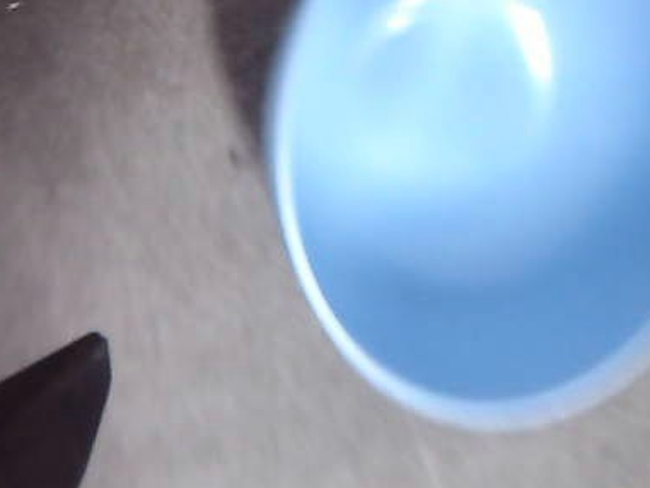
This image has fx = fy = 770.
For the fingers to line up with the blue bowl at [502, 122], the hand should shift 31 mm right.
